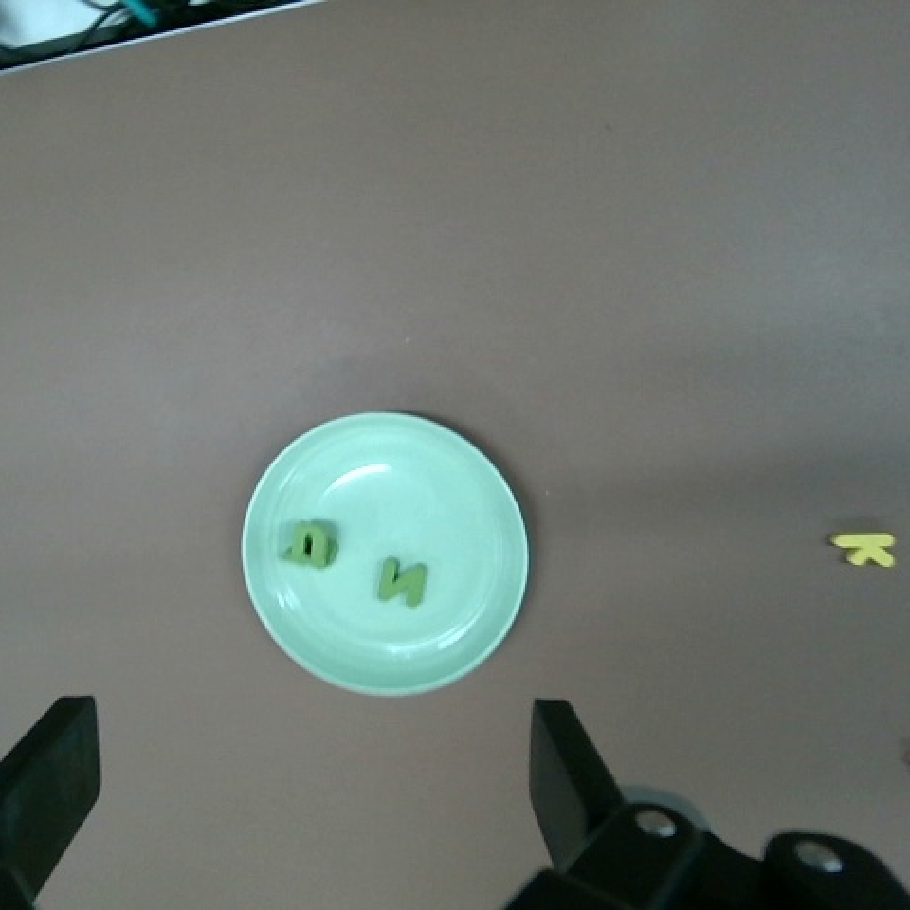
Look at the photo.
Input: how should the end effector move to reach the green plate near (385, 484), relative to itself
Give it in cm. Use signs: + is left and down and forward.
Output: [-2.8, -1.6, 36.1]
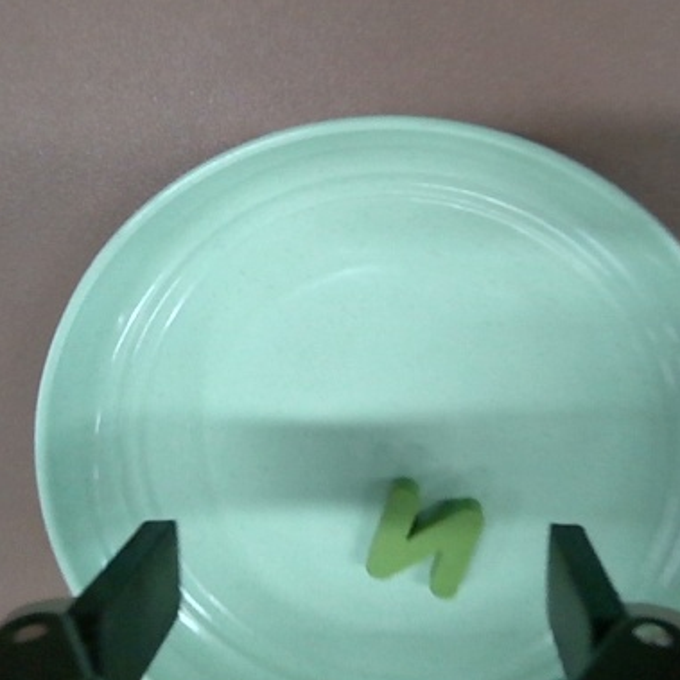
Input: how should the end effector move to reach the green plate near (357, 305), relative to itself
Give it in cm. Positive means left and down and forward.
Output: [0.4, -5.9, 4.3]
